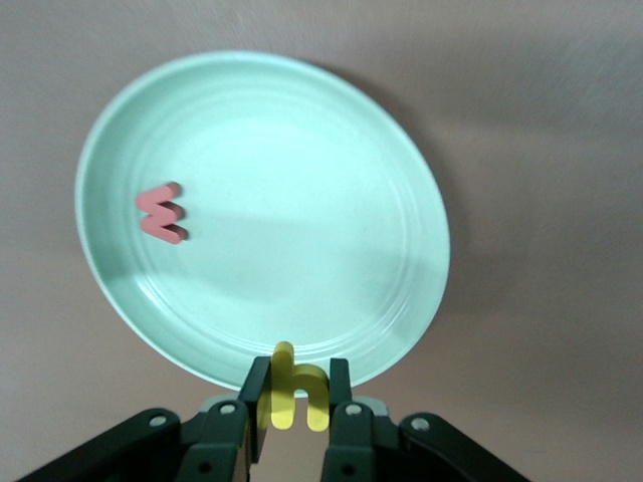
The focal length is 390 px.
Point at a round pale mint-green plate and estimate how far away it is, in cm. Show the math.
Location: (332, 201)
Opposite edges: (77, 227), (445, 212)
Apparent span = √((445 - 77)² + (227 - 212)²) = 368 px
Physical span ≈ 19.5 cm
Distance = focal length × physical span / apparent span = 390 × 19.5 / 368 = 20.7 cm
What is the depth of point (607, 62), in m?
0.17
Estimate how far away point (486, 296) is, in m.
0.23
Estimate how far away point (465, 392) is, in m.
0.26
